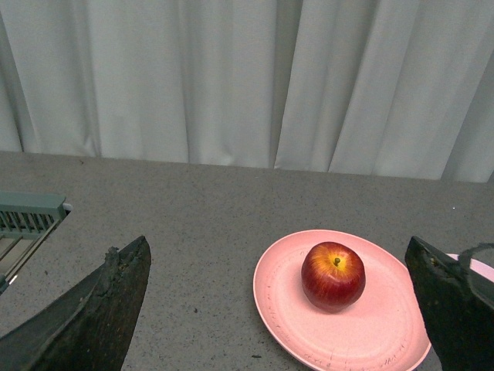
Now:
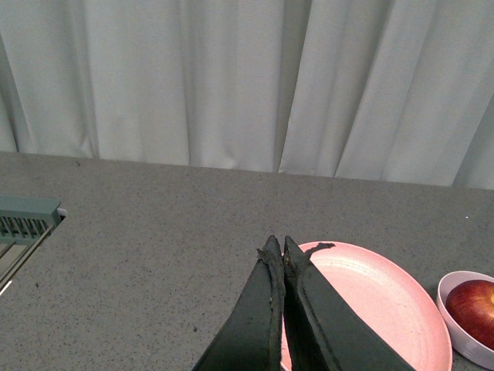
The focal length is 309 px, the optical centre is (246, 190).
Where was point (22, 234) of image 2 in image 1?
[29, 229]
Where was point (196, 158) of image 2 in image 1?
[195, 156]
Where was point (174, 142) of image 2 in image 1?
[174, 140]
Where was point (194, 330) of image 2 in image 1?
[195, 311]
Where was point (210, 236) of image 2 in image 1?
[209, 227]
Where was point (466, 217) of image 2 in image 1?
[453, 208]
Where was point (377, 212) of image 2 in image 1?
[369, 204]
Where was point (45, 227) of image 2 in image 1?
[51, 221]
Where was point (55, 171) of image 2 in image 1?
[59, 169]
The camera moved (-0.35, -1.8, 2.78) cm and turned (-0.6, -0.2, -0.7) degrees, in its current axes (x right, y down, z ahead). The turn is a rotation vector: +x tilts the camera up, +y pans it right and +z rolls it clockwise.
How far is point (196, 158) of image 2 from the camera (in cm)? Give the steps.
In image 1: (195, 156)
Lens distortion: small
Corrected for the turn = (195, 156) rotated by (0.6, 0.2, 0.7) degrees = (196, 152)
Disparity in y = 152 − 158 = -6 px, too small to triangulate
Depth ≈ 70.1 cm
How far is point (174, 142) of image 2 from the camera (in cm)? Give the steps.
In image 1: (174, 140)
Lens distortion: small
Corrected for the turn = (174, 140) rotated by (0.6, 0.2, 0.7) degrees = (176, 136)
Disparity in y = 136 − 142 = -6 px, too small to triangulate
Depth ≈ 66.7 cm
